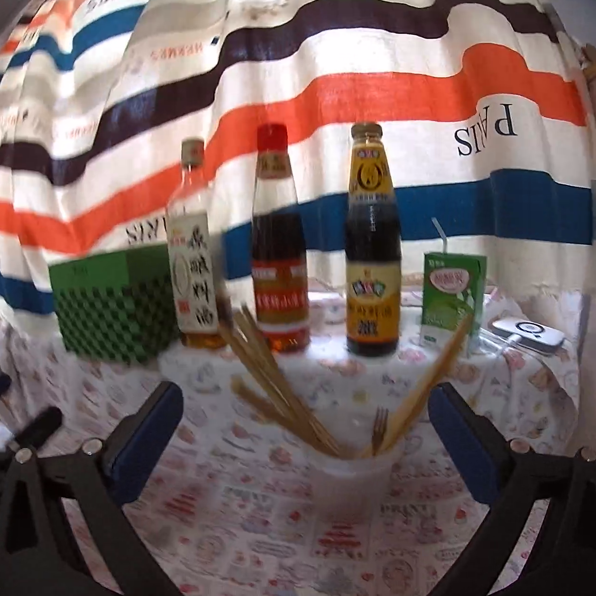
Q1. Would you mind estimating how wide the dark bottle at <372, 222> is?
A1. 5.5 centimeters

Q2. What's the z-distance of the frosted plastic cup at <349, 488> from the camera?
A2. 20.9 centimeters

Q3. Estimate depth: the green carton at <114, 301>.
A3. 27.4 centimeters

